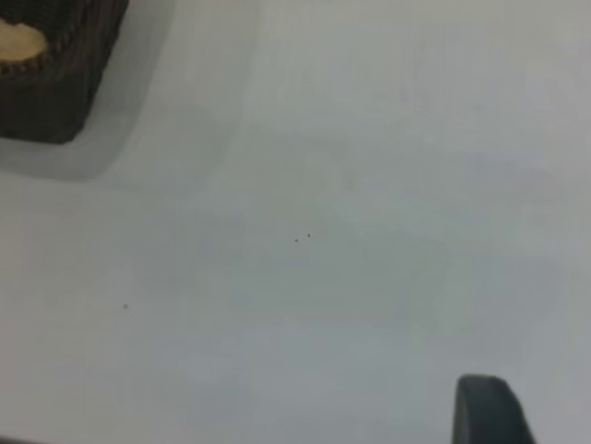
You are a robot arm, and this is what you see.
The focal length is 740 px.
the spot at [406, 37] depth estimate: 55.8 cm
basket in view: true
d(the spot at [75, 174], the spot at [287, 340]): 18.0 cm
